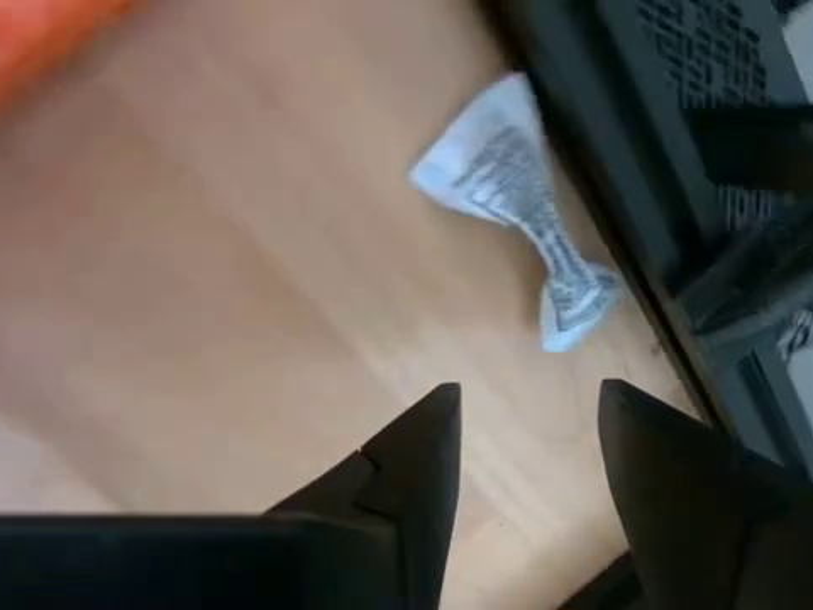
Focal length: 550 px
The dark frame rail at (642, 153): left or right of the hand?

That's right.

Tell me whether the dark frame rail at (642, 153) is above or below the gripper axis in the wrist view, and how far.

Looks like 46 millimeters up.

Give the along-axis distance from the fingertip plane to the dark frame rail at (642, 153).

The dark frame rail at (642, 153): 14 millimeters.

